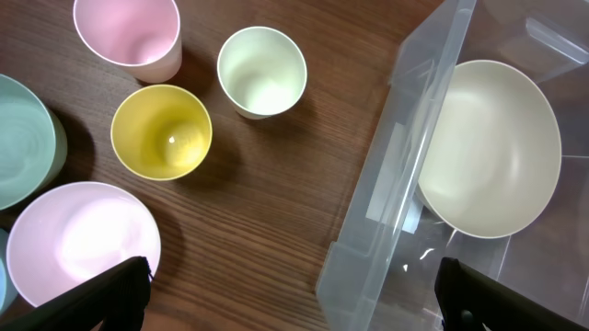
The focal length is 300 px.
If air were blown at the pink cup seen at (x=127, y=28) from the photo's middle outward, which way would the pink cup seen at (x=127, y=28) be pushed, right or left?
left
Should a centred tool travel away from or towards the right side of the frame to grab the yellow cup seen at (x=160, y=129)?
away from
